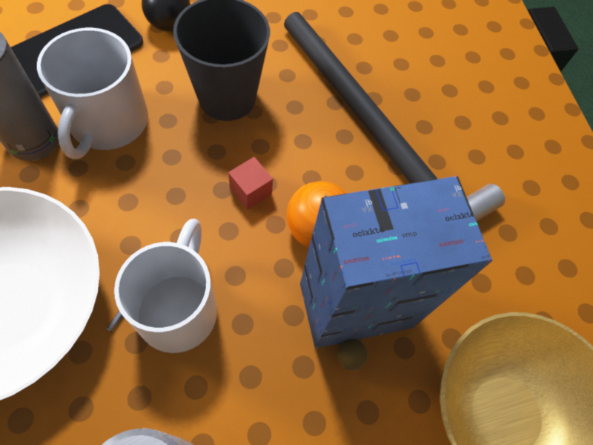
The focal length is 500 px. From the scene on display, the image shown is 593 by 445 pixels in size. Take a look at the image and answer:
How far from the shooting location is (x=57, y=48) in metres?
0.476

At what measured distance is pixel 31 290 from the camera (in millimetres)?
445

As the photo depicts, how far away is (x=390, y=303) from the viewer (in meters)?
0.351

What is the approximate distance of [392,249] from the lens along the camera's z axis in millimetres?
304

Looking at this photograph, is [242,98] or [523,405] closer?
[523,405]

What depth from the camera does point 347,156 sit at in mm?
538

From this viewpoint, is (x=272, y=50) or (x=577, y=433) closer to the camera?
(x=577, y=433)

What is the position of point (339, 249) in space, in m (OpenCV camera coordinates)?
(0.026, 0.016, 0.301)

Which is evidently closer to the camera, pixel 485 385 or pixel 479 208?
pixel 485 385

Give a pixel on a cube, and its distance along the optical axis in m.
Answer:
[250, 182], 0.479 m

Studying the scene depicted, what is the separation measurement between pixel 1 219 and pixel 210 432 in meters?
0.268

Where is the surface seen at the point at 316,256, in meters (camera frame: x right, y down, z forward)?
(0.015, 0.025, 0.366)

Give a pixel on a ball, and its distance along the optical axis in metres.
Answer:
[352,354], 0.419 metres

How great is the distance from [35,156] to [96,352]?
21.0 cm

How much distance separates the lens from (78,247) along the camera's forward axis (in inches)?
17.36

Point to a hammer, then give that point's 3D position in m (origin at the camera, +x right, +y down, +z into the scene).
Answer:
(376, 118), at (0.085, -0.111, 0.532)

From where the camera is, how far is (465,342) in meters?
0.415

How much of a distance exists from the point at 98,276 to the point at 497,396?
356 millimetres

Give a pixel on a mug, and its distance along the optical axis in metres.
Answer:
[89, 73], 0.524 metres

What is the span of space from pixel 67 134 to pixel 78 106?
2.9 cm

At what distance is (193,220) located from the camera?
423 millimetres
